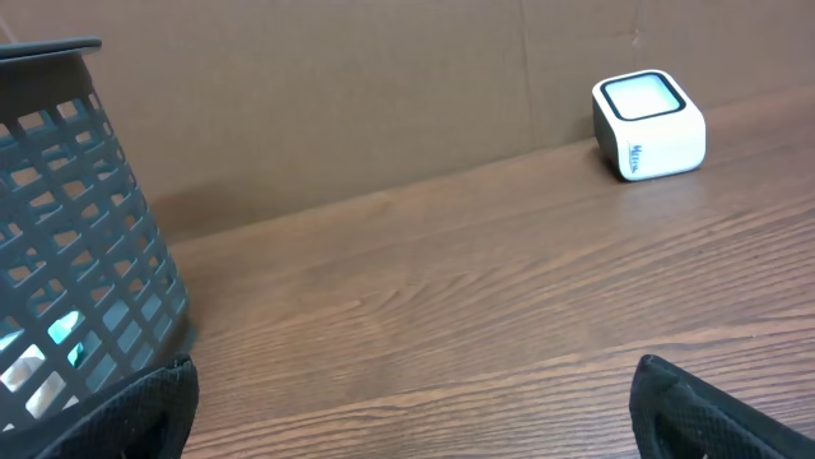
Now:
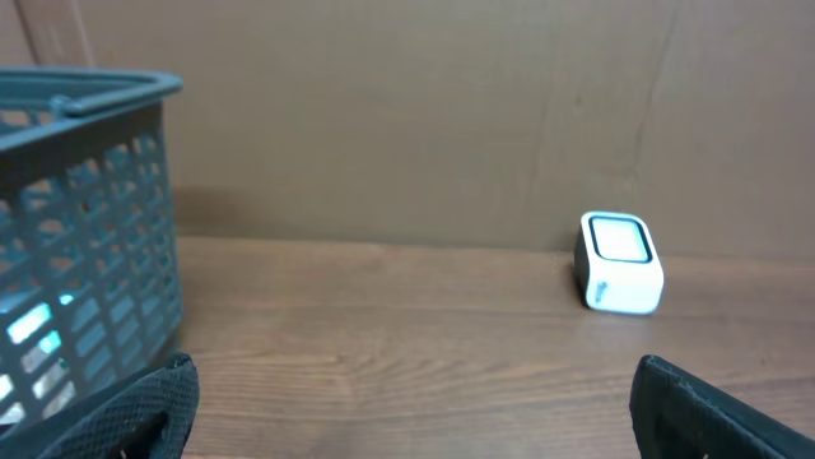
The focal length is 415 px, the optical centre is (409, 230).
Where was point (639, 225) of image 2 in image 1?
[661, 75]
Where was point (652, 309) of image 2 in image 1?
[700, 160]
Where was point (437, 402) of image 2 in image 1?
[476, 313]
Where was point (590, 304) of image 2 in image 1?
[626, 176]
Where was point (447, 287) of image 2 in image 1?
[464, 206]
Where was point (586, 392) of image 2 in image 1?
[644, 259]
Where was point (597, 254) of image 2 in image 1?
[620, 118]
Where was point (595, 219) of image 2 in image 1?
[608, 85]
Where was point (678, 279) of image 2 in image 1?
[726, 126]
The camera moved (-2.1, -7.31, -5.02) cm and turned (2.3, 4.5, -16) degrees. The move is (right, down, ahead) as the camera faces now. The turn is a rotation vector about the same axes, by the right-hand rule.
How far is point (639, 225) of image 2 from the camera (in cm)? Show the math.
Same point in image 1: (661, 75)
Lens distortion: small
Corrected for the turn = (661, 75) rotated by (-2.3, -4.5, 16) degrees = (645, 167)
Disparity in y = 167 - 225 = -58 px
Pixels from centre = 167 - 230 = -63 px
Depth = (focal length * move down - pixels from centre * move ahead) / disparity = (415 * (-7.31) - (-63) * (-5.02)) / (-58) = (-3033.65 - 316.26) / (-58) = -3349.91 / (-58) = 57.8 cm
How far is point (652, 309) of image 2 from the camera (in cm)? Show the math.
Same point in image 1: (700, 160)
Lens distortion: small
Corrected for the turn = (700, 160) rotated by (-2.3, -4.5, 16) degrees = (659, 254)
Disparity in y = 254 - 309 = -55 px
Pixels from centre = 254 - 230 = 24 px
Depth = (focal length * move down - pixels from centre * move ahead) / disparity = (415 * (-7.31) - 24 * (-5.02)) / (-55) = (-3033.65 - (-120.48)) / (-55) = -2913.17 / (-55) = 53.0 cm
